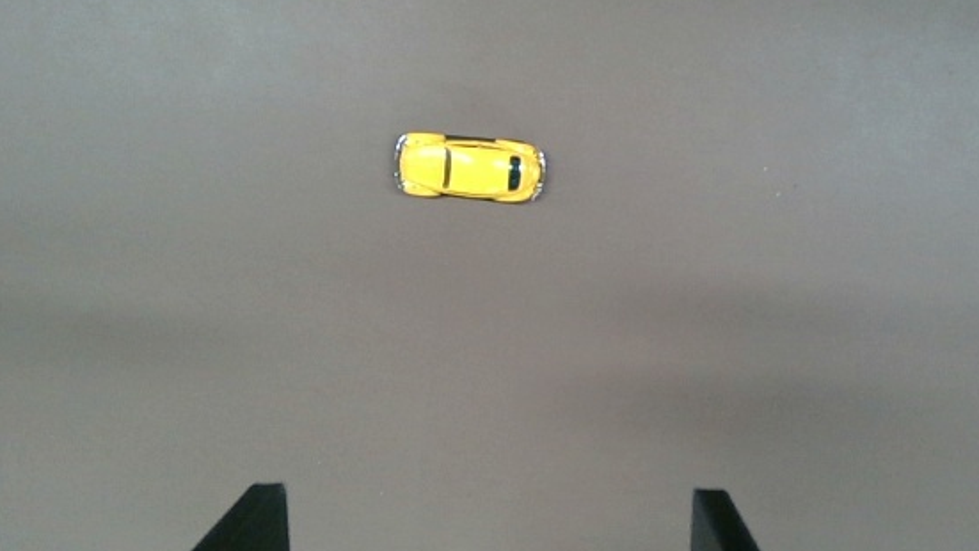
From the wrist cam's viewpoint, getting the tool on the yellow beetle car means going up.
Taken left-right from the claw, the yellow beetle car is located 63 millimeters left.
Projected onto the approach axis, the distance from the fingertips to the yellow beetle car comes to 353 millimeters.
